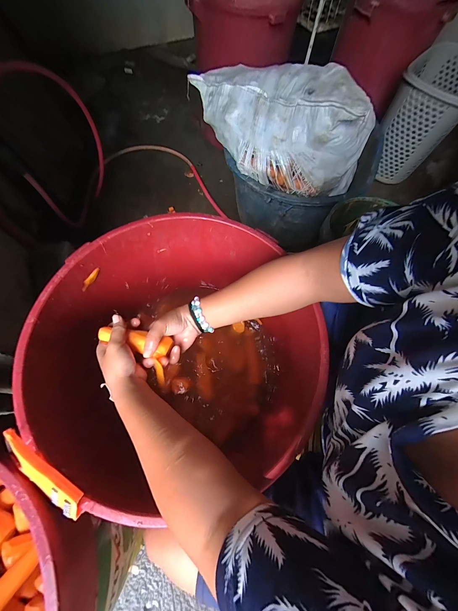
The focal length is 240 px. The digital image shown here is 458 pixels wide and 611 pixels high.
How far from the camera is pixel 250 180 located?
83.6cm

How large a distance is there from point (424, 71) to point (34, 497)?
6.659ft

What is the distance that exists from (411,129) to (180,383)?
1432mm

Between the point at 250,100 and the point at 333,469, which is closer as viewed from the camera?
the point at 333,469

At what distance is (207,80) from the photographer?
88.3 cm

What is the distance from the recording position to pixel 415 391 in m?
0.185

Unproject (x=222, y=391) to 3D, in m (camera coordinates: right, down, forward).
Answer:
(-0.014, 0.200, 0.567)

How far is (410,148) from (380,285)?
1.367m

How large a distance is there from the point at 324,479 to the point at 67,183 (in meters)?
1.522

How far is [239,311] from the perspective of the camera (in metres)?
0.377

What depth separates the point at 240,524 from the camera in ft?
0.663

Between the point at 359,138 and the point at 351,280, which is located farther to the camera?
the point at 359,138

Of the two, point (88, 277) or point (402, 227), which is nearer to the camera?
point (402, 227)

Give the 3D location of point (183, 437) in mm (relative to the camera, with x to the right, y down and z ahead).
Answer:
(-53, 154, 284)

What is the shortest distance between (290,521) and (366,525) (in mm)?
57

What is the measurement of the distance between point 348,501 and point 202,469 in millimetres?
135

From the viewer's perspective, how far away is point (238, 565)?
0.579 feet

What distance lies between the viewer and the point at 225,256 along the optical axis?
53.3cm

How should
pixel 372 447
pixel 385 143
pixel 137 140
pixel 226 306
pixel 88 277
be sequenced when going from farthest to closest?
pixel 137 140, pixel 385 143, pixel 88 277, pixel 226 306, pixel 372 447

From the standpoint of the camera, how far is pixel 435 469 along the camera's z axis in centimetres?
15.5

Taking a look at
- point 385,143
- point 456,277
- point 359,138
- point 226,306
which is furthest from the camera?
point 385,143

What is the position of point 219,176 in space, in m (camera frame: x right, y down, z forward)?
(-0.049, -0.668, 1.264)

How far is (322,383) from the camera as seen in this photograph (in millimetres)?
343
